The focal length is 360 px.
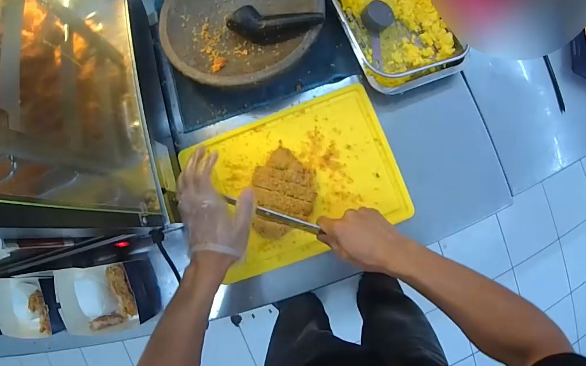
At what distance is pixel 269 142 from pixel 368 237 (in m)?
0.236

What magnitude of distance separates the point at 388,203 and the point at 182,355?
38.5 centimetres

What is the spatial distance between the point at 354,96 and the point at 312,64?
9.6cm

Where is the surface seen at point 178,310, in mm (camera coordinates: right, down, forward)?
(-145, 165, 418)

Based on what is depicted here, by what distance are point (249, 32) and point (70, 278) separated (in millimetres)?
566

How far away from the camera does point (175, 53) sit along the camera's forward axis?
0.564m

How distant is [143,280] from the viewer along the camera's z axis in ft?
1.928

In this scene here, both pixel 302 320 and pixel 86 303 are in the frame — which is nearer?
pixel 86 303

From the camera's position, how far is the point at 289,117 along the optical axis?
60.1cm

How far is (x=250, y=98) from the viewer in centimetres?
62.1

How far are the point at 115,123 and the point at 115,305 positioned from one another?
1.187ft

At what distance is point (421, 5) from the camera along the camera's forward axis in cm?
57.3

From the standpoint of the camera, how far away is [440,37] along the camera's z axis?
575 millimetres

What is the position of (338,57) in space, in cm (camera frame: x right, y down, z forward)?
(8.1, -22.1, 60.1)

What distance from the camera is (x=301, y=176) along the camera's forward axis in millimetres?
568

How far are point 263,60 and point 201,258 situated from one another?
33.0 cm

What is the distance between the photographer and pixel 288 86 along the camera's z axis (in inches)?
24.31

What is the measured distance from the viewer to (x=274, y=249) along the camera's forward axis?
58.1 centimetres

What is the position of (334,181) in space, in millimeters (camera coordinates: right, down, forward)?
(69, -2, 582)
